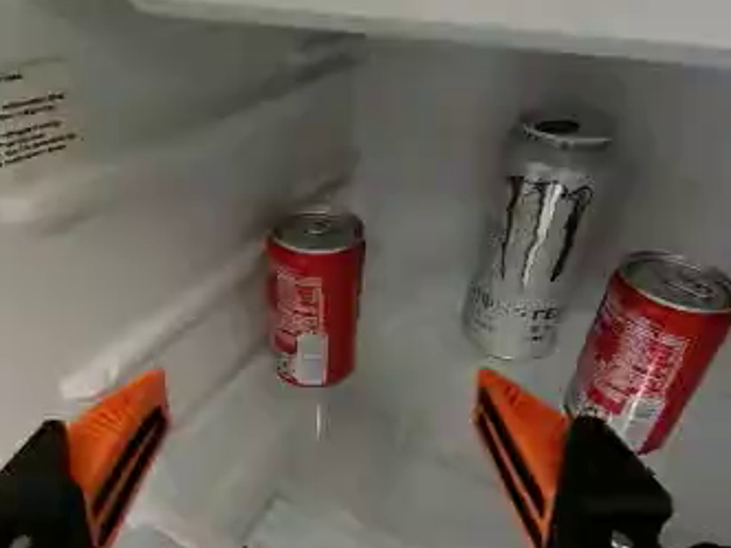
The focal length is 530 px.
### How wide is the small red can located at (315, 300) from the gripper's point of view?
5.2 cm.

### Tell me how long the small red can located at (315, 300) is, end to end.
10.8 cm.

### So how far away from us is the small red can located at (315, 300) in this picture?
29.4 cm.

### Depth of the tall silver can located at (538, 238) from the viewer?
30.2 cm.

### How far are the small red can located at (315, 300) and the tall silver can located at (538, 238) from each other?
13.2 cm.

